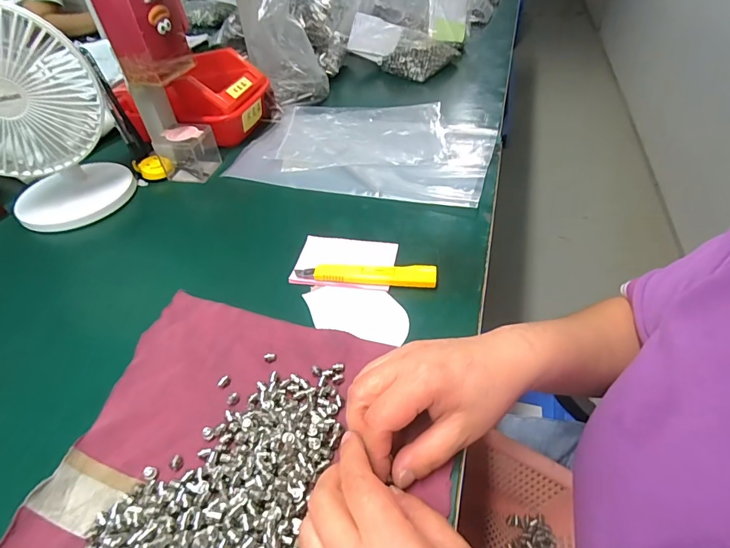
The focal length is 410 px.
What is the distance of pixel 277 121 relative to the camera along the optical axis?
675mm

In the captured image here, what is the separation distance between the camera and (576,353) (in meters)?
0.302

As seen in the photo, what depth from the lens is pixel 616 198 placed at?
1.946m

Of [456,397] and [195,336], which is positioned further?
[195,336]

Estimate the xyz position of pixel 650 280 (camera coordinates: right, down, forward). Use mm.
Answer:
(234, 5, 339)

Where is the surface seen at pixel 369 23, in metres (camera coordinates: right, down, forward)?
(0.010, -0.522, 0.866)

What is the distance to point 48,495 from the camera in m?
0.267

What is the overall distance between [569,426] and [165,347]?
41.9cm

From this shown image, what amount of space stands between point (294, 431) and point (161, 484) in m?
0.089

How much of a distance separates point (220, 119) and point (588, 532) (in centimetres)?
59.5

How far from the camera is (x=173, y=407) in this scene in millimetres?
311

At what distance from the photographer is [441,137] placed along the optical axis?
575mm

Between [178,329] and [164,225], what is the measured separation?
0.214 meters

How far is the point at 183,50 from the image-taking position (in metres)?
0.512

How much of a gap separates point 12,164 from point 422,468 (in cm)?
52.7

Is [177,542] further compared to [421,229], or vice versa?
[421,229]

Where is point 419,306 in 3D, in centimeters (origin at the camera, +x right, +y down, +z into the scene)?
(4.9, 2.9, 36.8)

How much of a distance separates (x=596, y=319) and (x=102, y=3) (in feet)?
1.902

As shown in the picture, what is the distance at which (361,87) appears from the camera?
0.844 meters

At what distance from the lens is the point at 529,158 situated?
196.8 centimetres

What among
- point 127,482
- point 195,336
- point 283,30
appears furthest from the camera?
point 283,30

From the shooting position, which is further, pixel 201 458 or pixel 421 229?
pixel 421 229

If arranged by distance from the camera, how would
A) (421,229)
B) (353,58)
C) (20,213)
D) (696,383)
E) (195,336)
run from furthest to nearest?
1. (353,58)
2. (20,213)
3. (421,229)
4. (195,336)
5. (696,383)
